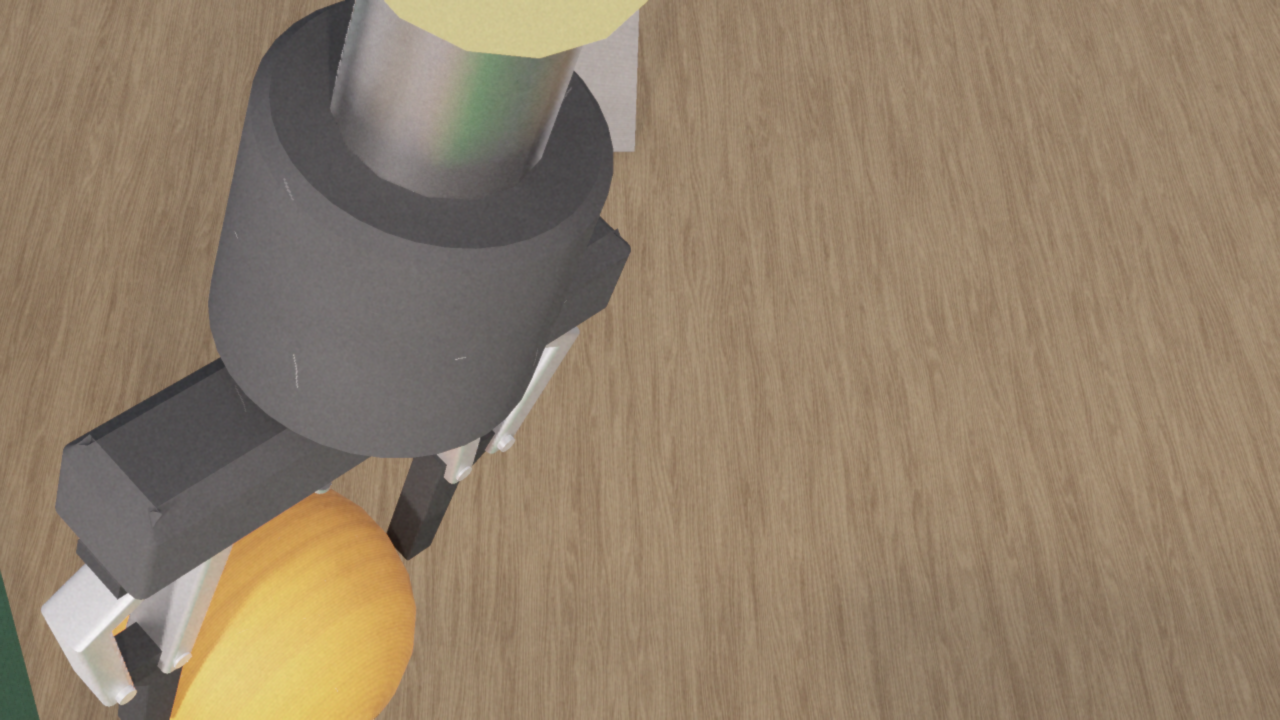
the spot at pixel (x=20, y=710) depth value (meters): 1.5
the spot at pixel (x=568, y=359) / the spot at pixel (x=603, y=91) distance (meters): 0.4
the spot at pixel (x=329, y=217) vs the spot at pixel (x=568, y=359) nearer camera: spot at pixel (x=329, y=217)
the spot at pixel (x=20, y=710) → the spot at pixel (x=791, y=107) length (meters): 1.4
